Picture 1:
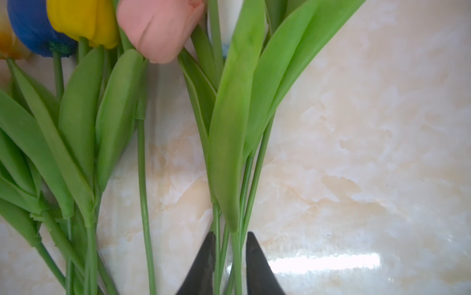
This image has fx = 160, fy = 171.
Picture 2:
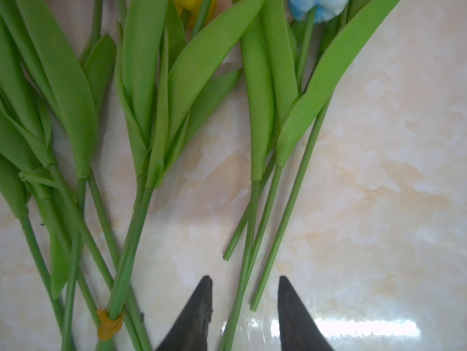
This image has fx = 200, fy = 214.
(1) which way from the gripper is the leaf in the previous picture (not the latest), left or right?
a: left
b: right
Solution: a
